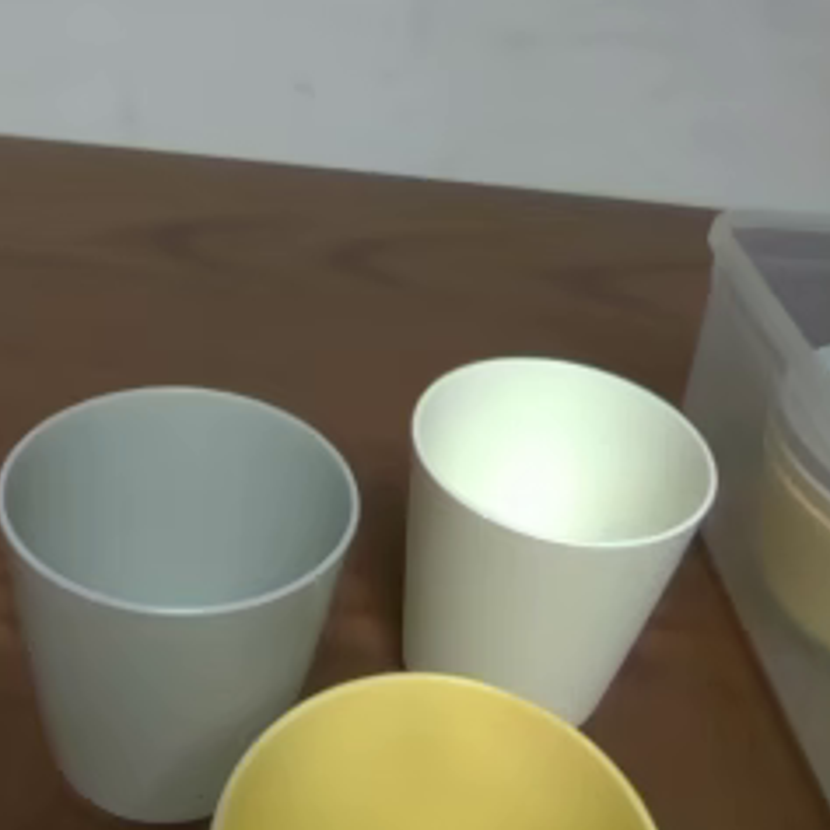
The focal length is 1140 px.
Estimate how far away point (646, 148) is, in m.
0.605
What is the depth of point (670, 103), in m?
0.590
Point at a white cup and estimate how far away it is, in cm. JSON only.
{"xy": [562, 474], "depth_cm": 32.2}
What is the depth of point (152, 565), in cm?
29.8
